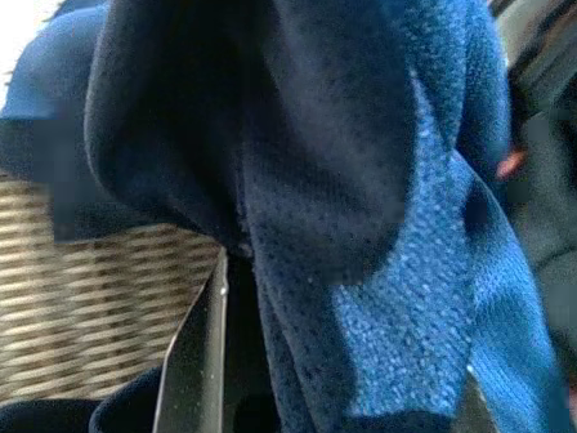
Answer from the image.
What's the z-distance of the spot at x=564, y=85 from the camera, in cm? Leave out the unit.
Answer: 27.0
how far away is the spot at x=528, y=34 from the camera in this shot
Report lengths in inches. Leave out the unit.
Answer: 10.5
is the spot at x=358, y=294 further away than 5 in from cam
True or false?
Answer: False.
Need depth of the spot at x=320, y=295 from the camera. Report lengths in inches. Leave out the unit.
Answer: 2.7
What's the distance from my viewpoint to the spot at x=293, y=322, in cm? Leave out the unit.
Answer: 6.9
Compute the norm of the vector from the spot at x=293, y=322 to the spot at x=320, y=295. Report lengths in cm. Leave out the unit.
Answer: 0.5
